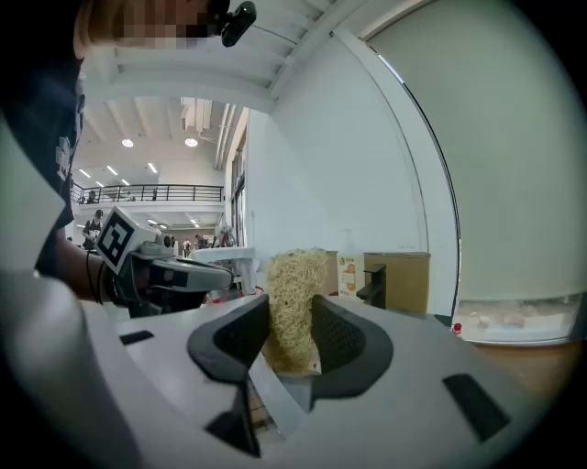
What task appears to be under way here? Someone seems to be using hand-held grippers to pick up or move a pale, stringy-textured block.
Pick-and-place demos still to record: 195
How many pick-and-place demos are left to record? 195 demos
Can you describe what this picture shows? A fisheye view from a gripper shows its dark jaws around a pale, stringy-textured block, with a person and another gripper device on the left in a bright, high-ceilinged room.
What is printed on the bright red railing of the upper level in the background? The railing is black, not red, and no print is visible.
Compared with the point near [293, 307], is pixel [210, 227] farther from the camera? yes
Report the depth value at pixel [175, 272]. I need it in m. Looks like 0.129 meters.
